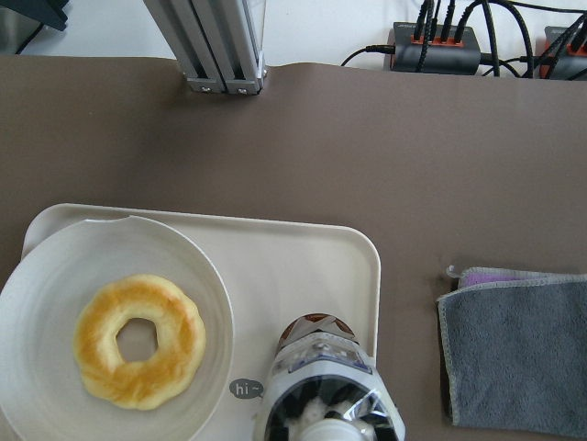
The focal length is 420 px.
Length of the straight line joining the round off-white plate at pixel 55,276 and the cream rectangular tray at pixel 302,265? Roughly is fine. ~211 mm
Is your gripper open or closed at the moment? I can't tell, as no gripper fingers are clearly visible.
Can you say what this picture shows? It shows a ring-shaped piece of bread on a round plate, set on a cream tray on a brown surface, with folded cloth off to the right.
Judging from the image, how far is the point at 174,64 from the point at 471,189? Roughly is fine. ~296 mm
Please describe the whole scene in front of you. A cream tray on a brown surface holds a round off-white plate with a golden ring-shaped bread on it, and a shiny, partly see-through object with a white top is at the bottom edge of the view. To the right lies a folded grey cloth with a bit of purple fabric showing beneath it. Along the top are a metal post and dark boxes with black cables plugged into them.
